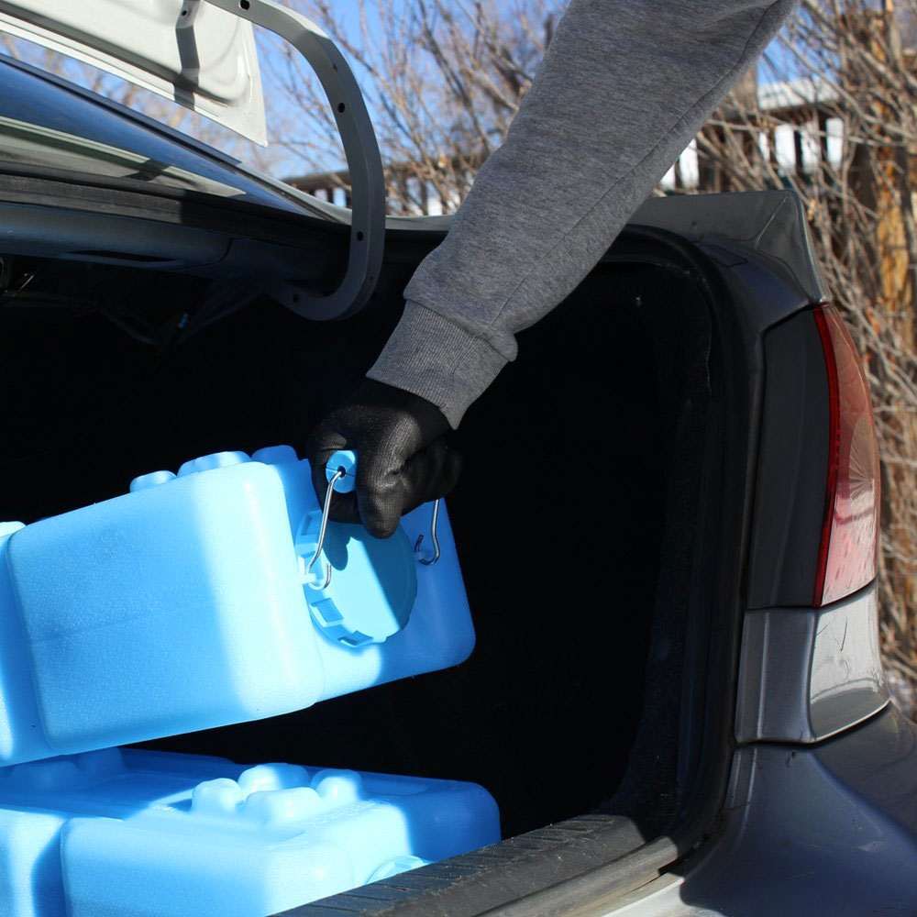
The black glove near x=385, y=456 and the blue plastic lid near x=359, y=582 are fifteen centimetres apart.
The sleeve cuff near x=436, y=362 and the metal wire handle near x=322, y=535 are seventeen centimetres apart.
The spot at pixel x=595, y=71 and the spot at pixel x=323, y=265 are thirty-four centimetres apart.
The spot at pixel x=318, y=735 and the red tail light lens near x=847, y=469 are sixty-six centimetres apart.
